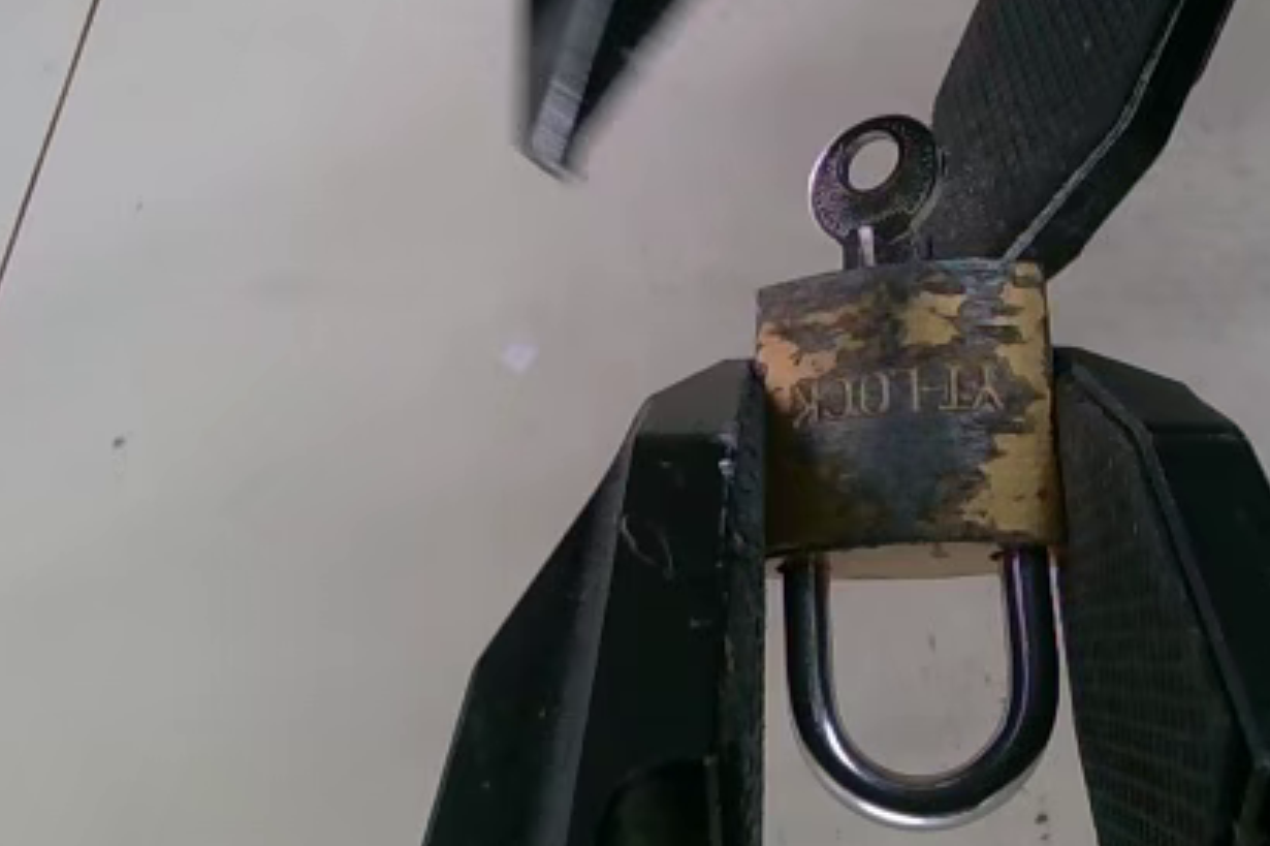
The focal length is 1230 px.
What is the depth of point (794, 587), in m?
0.093
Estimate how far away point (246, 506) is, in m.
0.183
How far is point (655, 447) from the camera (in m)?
0.083
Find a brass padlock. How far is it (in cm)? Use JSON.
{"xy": [906, 404], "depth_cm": 9.0}
